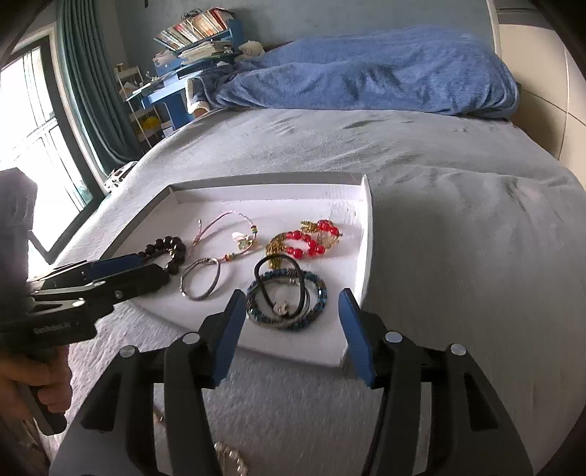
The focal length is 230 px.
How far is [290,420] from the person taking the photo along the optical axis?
4.17 inches

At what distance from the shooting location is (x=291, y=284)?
18.0 centimetres

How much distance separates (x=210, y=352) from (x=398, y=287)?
14.5 cm

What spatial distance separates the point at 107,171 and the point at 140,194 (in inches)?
62.56

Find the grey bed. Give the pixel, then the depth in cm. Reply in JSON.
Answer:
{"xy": [458, 256], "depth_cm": 16.5}

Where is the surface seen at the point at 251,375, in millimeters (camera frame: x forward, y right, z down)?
(133, -26, 92)

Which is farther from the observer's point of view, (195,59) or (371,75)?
(195,59)

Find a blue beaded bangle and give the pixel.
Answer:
[319, 298]

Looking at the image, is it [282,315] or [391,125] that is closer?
[282,315]

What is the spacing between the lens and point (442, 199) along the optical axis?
226 mm

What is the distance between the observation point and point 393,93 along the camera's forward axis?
587 mm

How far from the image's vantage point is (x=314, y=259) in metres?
0.195

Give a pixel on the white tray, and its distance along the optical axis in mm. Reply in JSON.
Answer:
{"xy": [366, 234], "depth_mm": 163}

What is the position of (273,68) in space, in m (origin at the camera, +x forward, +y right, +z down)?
(0.739, -0.069, -0.715)

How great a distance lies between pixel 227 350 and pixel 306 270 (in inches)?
4.57

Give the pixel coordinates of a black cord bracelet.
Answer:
(280,289)

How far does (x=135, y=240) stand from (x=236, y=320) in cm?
25.3

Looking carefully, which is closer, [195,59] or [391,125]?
[391,125]

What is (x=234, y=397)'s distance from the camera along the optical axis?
0.400 ft

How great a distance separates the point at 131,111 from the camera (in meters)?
1.419

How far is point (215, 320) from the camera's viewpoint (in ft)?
0.290
